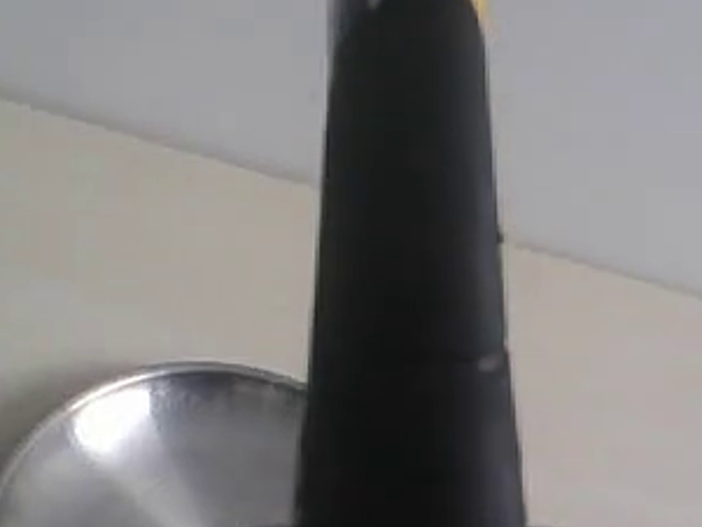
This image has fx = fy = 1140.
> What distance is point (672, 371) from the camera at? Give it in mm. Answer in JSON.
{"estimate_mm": 653}
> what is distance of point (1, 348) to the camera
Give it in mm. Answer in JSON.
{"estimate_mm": 457}
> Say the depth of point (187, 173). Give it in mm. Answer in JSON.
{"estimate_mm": 588}
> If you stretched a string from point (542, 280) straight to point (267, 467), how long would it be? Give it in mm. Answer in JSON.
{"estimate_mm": 253}
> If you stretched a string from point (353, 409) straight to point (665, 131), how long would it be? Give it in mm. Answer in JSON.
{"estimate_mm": 559}
